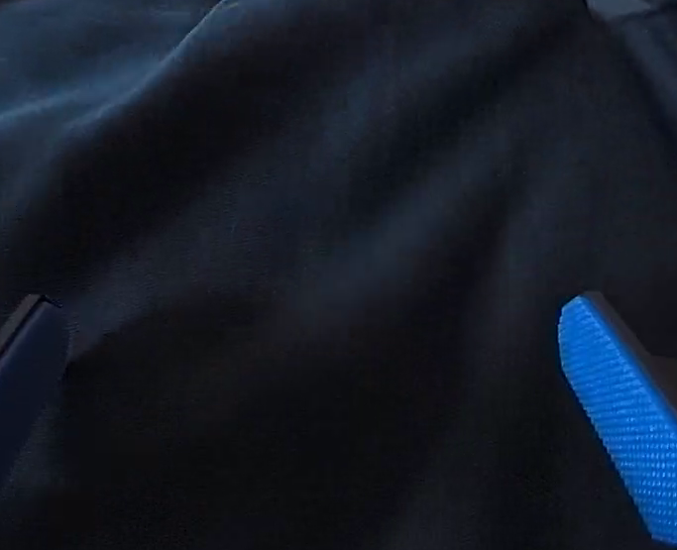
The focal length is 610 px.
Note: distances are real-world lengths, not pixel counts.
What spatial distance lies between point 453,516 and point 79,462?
0.07 meters

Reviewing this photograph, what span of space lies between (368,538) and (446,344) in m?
0.04

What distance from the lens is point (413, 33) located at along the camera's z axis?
0.544ft

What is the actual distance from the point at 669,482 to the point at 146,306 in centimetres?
9.7

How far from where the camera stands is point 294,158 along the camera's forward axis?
14.1cm

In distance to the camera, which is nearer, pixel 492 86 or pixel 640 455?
pixel 640 455

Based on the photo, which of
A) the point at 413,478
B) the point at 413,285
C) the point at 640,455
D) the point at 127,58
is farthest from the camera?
the point at 127,58

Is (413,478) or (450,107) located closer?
(413,478)

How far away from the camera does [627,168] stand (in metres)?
0.15

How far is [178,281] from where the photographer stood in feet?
0.40

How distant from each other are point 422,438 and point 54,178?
0.09 meters

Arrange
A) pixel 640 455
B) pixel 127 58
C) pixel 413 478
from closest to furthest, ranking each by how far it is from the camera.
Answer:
pixel 640 455
pixel 413 478
pixel 127 58

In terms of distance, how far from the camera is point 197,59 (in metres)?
0.14

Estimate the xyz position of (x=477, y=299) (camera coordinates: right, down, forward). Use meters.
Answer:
(0.030, 0.006, 0.130)

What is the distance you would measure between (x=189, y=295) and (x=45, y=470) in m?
0.04

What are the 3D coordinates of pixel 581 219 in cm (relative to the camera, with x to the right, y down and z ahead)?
(6.1, -1.2, 14.4)

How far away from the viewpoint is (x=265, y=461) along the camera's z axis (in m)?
0.11

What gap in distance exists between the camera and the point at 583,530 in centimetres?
10.5

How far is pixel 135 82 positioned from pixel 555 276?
0.376 ft

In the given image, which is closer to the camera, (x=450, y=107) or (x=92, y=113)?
(x=92, y=113)

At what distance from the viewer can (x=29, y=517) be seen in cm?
9.6

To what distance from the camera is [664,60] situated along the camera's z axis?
0.17 meters

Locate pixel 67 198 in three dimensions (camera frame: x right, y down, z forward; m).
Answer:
(-0.058, -0.014, 0.121)
